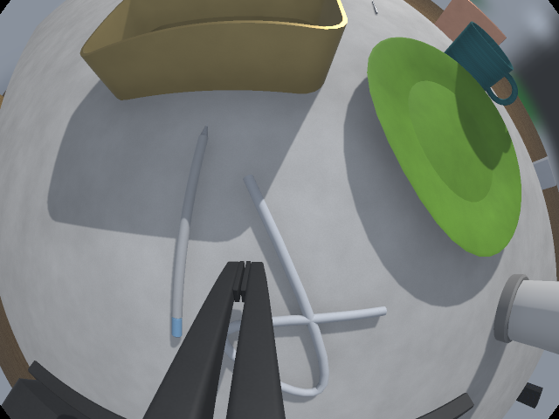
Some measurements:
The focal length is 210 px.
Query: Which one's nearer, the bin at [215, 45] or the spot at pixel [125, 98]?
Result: the bin at [215, 45]
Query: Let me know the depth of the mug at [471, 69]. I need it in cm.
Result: 15.4 centimetres
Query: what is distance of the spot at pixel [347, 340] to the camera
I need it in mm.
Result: 122 millimetres
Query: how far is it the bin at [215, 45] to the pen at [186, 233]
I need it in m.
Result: 0.119 metres
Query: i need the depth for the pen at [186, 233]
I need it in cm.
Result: 12.1 centimetres
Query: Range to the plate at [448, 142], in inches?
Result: 6.0 inches
